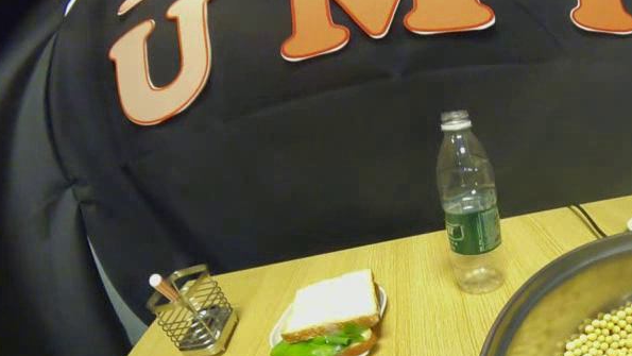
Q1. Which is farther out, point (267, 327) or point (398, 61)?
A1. Point (398, 61)

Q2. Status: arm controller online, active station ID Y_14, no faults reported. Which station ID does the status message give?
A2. Station ID Y_14

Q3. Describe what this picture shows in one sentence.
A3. A wooden table holds a sandwich on a plate, a clear plastic bottle with a green label, a small wire holder and a pan of round pale beans, in front of a black cloth with large orange letters.

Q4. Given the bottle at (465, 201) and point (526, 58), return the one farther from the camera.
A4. Point (526, 58)

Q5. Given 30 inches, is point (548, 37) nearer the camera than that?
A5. Yes

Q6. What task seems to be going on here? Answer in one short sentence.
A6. The robot seems to be handling food and other items on a table.

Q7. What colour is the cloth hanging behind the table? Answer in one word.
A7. Black

